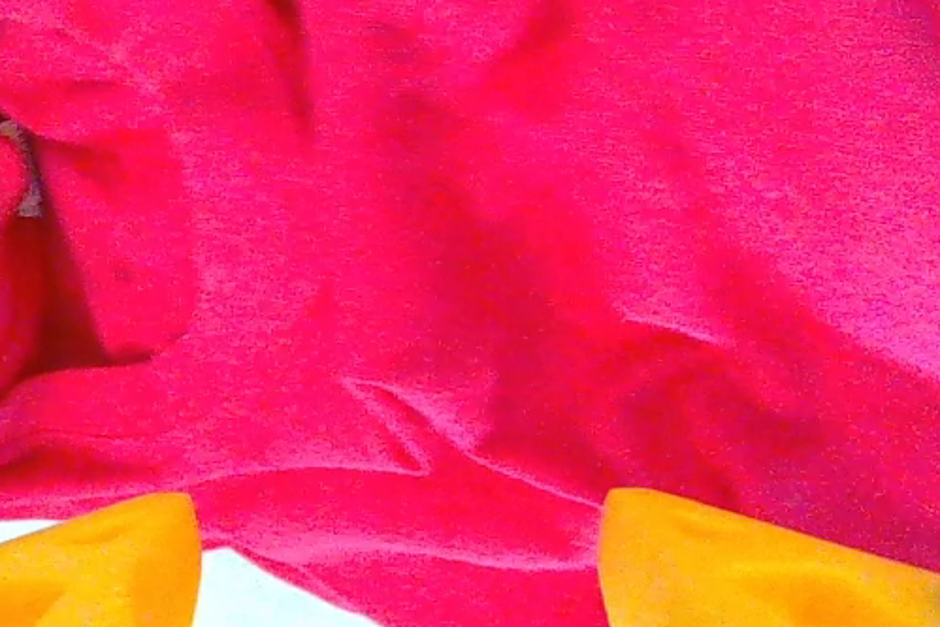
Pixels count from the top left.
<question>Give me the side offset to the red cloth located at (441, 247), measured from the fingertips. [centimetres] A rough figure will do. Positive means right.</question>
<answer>1</answer>
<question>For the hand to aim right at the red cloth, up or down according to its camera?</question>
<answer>up</answer>
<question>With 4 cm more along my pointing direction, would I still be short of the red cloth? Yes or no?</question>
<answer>yes</answer>
